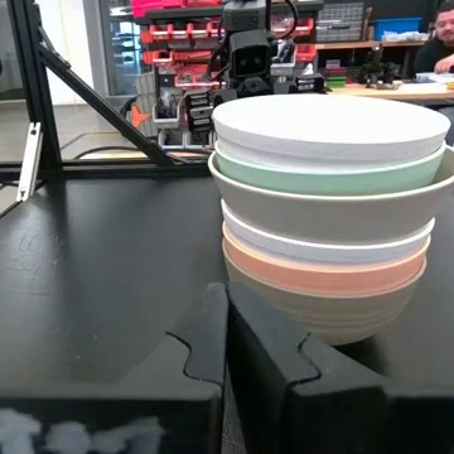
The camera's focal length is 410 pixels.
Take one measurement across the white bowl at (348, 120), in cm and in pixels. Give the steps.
Physical size ~ 13.1 cm
Edges: (217, 133), (445, 133)
Size in pixels = 445 - 217 = 228 px
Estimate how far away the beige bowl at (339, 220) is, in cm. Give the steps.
Physical size ~ 13.5 cm
Edges: (224, 201), (449, 195)
Size in pixels = sqrt((449 - 224)**2 + (201 - 195)**2) = 225 px
Distance from the camera = focal length * physical size / size in pixels = 410 * 13.5 / 225 = 24.6 cm
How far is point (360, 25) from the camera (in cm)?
351.3
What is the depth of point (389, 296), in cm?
26.5
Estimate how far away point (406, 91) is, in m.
2.293
